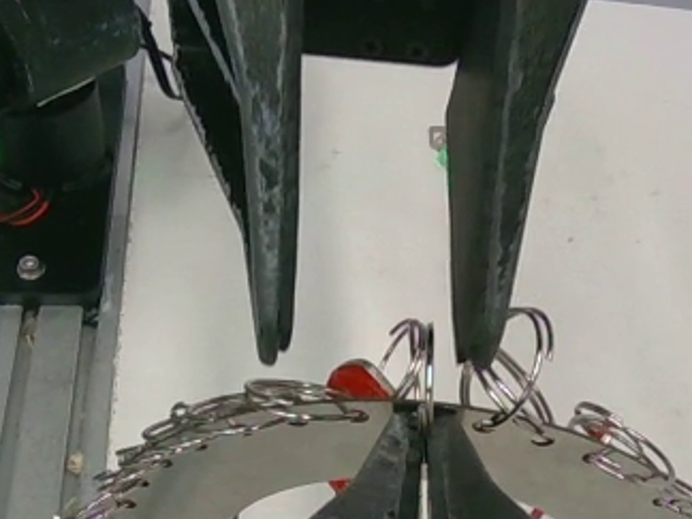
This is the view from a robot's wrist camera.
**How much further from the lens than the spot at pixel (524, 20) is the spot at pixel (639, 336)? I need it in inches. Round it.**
Around 14 inches, I think.

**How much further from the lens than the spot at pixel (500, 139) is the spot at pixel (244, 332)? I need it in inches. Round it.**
Around 13 inches, I think.

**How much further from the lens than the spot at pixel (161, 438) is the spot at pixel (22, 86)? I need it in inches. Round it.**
Around 10 inches, I think.

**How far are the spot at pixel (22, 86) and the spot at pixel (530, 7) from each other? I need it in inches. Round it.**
About 13 inches.

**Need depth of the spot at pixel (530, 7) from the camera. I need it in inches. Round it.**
Looks like 5 inches.

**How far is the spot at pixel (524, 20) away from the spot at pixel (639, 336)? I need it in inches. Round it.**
Just about 16 inches.

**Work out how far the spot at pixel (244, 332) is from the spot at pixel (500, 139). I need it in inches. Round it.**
Approximately 13 inches.

